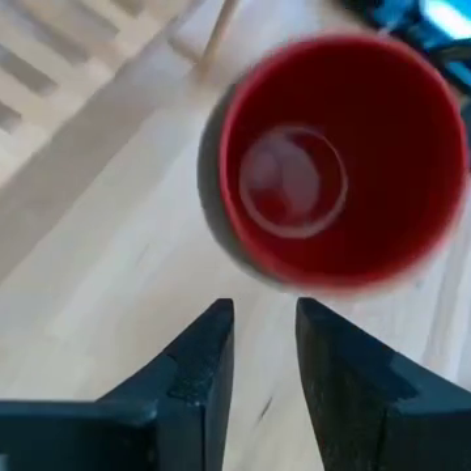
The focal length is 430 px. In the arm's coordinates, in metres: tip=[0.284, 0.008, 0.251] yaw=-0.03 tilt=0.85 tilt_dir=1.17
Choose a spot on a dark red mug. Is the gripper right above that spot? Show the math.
Dark red mug: at (334, 175)
Going straight down, the gripper lands at: (110, 393)
Offset right in the image: about 0.059 m
Offset up in the image: about 0.079 m
Image right, in the arm's axes = (cos(yaw), sin(yaw)) = (cos(-0.03), sin(-0.03)) = (1.000, -0.030)
Image up, in the arm's axes = (-sin(yaw), cos(yaw)) = (0.030, 1.000)
Move = offset right * image right + offset up * image up = 0.059 * (1.000, -0.030) + 0.079 * (0.030, 1.000) = (0.061, 0.077) m
New position = tip + move = (0.284, 0.008) + (0.061, 0.077) = (0.345, 0.085) m
Distance to move = sqrt(0.061^2 + 0.077^2) = 0.098 m
Lined up (within 0.02 m)? 0.098 >= 0.02, so no
